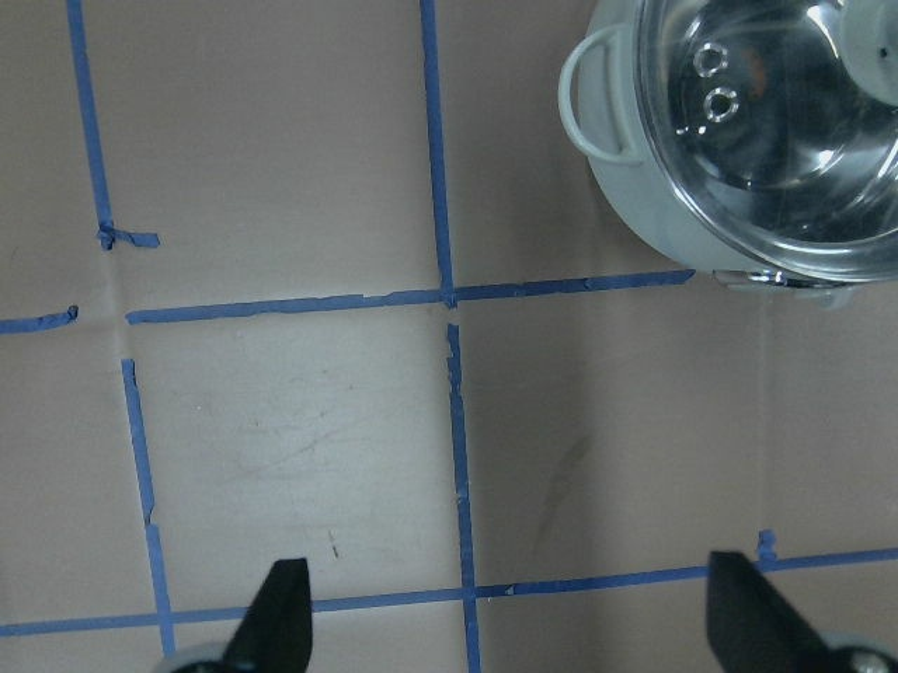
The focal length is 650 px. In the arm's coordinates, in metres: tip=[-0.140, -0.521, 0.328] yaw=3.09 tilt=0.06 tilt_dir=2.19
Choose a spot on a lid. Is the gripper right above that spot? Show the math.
Lid: pixel (775, 140)
Spot straight below the gripper: (454, 350)
Offset right in the image ≈ 0.209 m
Offset up in the image ≈ 0.144 m
Image right, in the arm's axes = (cos(yaw), sin(yaw)) = (cos(3.09), sin(3.09)) = (-0.999, 0.052)
Image up, in the arm's axes = (-sin(yaw), cos(yaw)) = (-0.052, -0.999)
Move = offset right * image right + offset up * image up = 0.209 * (-0.999, 0.052) + 0.144 * (-0.052, -0.999) = (-0.216, -0.133) m
New position = tip + move = (-0.140, -0.521) + (-0.216, -0.133) = (-0.356, -0.654) m
Length of the move = sqrt((-0.216)^2 + (-0.133)^2) = 0.254 m
Lined up (within 0.02 m)? 0.254 >= 0.02, so no
